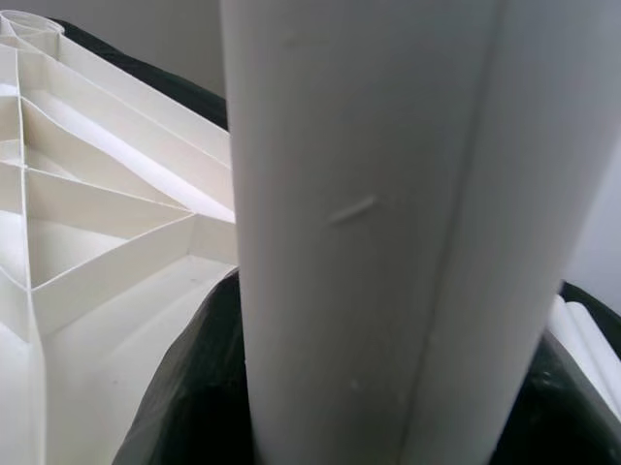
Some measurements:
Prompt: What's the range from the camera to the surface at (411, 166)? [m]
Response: Roughly 0.047m from the viewpoint.

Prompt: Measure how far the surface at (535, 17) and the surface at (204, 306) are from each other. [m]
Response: Straight line: 0.063m.

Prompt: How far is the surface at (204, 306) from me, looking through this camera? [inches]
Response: Somewhere near 2.8in.

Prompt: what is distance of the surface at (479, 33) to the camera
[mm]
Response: It's about 41mm away.

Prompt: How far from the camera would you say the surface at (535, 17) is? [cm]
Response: Somewhere near 4.1cm.

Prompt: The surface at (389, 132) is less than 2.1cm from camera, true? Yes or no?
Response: no

